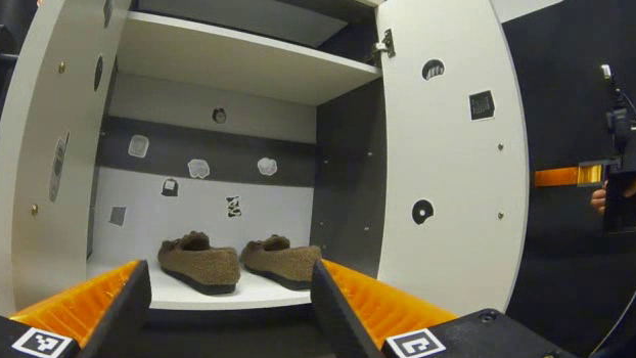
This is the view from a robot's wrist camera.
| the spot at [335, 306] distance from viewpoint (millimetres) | 123 |
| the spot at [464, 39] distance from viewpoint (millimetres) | 405 |
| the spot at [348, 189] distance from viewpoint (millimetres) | 659 |
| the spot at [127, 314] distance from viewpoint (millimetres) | 105 |
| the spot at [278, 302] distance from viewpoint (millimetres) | 450 |
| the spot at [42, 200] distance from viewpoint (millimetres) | 144 |
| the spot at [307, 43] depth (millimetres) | 746 |
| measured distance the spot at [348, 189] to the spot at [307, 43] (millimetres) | 418 |
